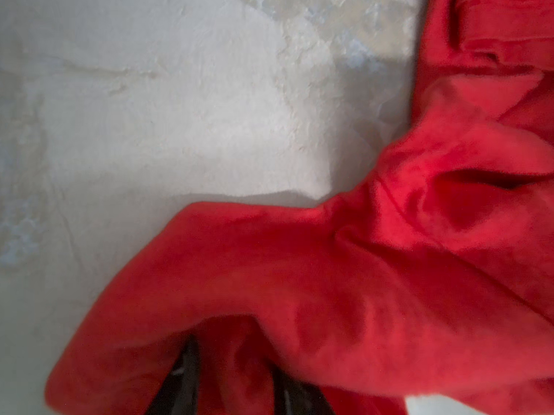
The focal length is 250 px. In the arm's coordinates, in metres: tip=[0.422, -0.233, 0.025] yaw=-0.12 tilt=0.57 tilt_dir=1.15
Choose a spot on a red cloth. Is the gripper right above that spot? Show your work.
Red cloth: pixel (431, 285)
Spot straight below the gripper: (234, 339)
Offset right in the picture ≈ 0.068 m
Offset up in the picture ≈ 0.023 m
Picture right, in the arm's axes = (cos(yaw), sin(yaw)) = (cos(-0.12), sin(-0.12)) = (0.993, -0.120)
Picture up, in the arm's axes = (-sin(yaw), cos(yaw)) = (0.120, 0.993)
Move = offset right × picture right + offset up × picture up = 0.068 × (0.993, -0.120) + 0.023 × (0.120, 0.993) = (0.070, 0.015) m
Target = tip + move = (0.422, -0.233) + (0.070, 0.015) = (0.492, -0.218) m
Distance to move = √(0.070² + 0.015²) = 0.072 m
Lined up (within 0.02 m)? 0.072 ≥ 0.02, so no
